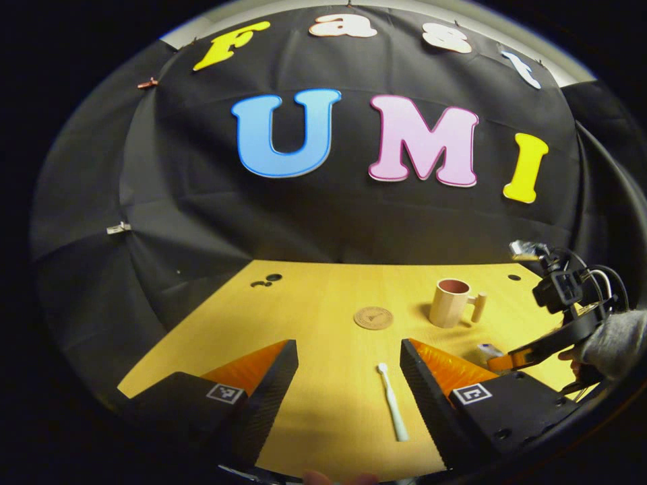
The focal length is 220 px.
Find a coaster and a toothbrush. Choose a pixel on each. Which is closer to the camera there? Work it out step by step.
Coaster: pixel (373, 317), depth ≈ 47.5 cm
Toothbrush: pixel (391, 403), depth ≈ 23.2 cm
Comparison: 23.2 < 47.5
Closer: toothbrush
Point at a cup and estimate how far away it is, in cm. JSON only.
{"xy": [450, 302], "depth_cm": 39.0}
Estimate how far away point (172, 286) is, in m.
0.61
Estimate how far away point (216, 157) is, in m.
0.54
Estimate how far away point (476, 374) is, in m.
0.08
